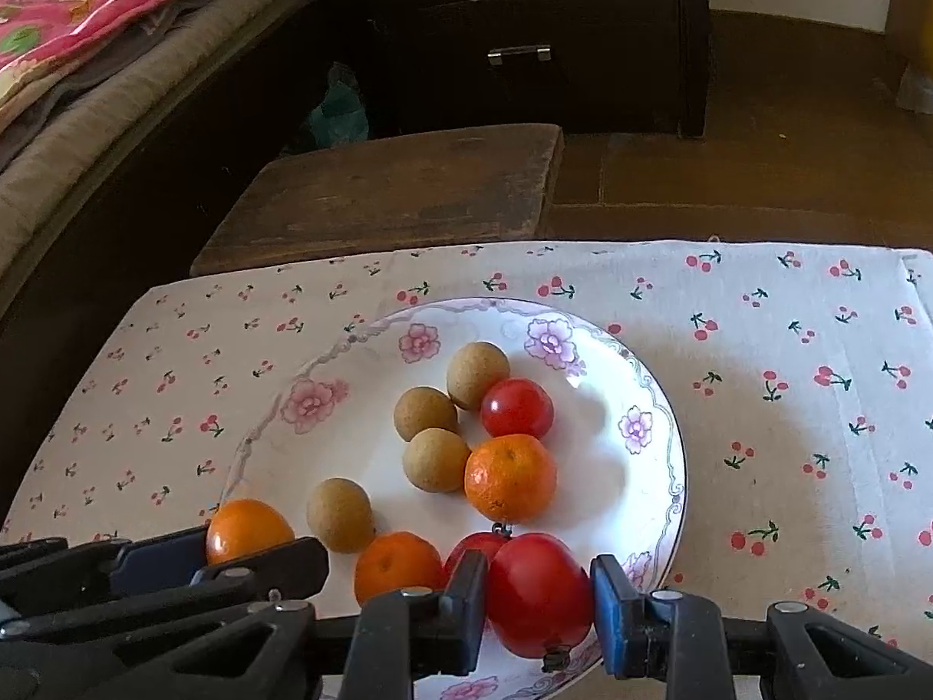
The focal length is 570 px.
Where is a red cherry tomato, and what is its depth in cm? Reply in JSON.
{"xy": [518, 404], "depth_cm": 22.3}
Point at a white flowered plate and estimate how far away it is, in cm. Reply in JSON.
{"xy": [615, 442], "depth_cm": 22.4}
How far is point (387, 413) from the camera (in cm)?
25.6
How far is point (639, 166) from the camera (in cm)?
77.1
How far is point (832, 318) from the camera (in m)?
0.26
